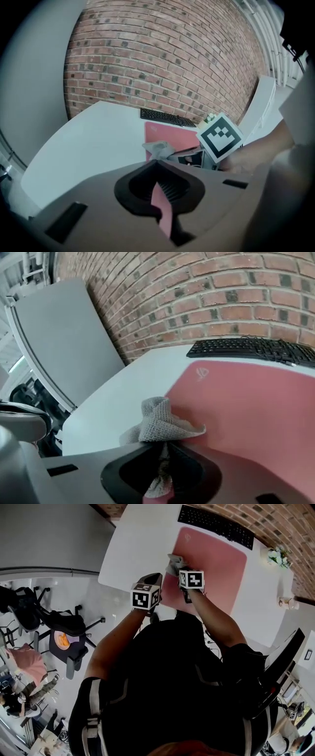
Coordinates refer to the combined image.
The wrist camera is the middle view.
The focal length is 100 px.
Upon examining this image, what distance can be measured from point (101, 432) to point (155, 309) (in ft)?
1.716

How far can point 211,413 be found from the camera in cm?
12.0

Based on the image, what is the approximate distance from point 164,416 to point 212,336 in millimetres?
390

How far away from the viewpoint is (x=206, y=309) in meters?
0.299

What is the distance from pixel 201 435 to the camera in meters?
0.102

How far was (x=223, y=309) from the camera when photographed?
262mm

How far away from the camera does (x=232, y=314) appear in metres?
0.250

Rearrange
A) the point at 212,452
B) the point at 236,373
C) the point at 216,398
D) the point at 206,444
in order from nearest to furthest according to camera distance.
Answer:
1. the point at 212,452
2. the point at 206,444
3. the point at 216,398
4. the point at 236,373

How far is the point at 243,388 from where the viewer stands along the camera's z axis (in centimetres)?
12.9

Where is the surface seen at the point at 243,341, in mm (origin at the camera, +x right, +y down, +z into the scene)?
(257, -121, 225)

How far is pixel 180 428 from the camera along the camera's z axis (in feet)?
0.307

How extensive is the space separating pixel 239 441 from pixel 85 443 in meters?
0.287

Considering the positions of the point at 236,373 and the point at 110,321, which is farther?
the point at 110,321

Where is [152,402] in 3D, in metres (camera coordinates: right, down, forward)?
(-0.006, 0.031, 0.118)

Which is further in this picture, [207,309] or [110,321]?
[110,321]

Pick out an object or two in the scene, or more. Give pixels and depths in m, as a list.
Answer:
- bunched grey cloth [159,417]: 0.100 m

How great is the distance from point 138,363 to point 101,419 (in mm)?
303

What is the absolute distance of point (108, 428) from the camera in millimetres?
175
